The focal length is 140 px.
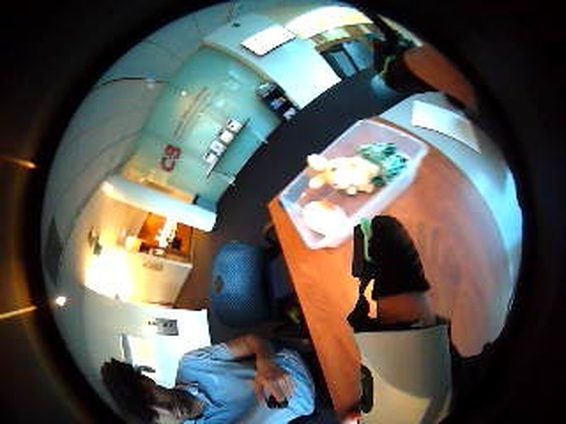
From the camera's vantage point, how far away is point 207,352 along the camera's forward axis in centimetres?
38.2

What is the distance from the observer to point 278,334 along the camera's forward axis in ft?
1.693

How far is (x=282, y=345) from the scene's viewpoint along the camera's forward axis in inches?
19.25

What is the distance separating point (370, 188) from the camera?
28.4 centimetres

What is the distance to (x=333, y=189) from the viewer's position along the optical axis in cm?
38.3

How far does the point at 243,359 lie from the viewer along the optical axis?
0.430 metres

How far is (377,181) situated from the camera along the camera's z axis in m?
0.267

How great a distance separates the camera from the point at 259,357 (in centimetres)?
38.8
